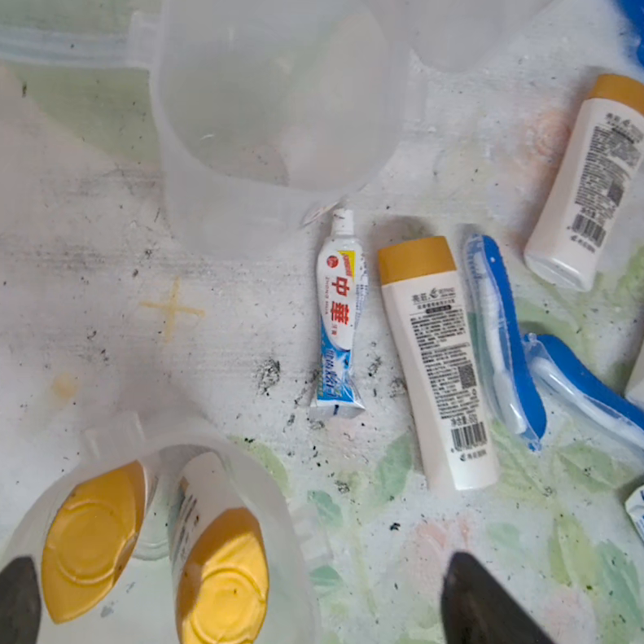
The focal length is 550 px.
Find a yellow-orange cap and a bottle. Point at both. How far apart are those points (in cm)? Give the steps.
Yellow-orange cap: pixel (414, 259), depth ≈ 27.9 cm
Bottle: pixel (615, 126), depth ≈ 30.5 cm
Offset in the image plane ≈ 13.9 cm
Depth offset = 30.5 − 27.9 = 2.6 cm
Total distance = √(offset in the image plane² + depth offset²) = √(13.9² + 2.6²) = 14.1 cm
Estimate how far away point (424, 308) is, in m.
0.275
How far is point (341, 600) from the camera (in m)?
0.273
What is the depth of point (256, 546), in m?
0.153
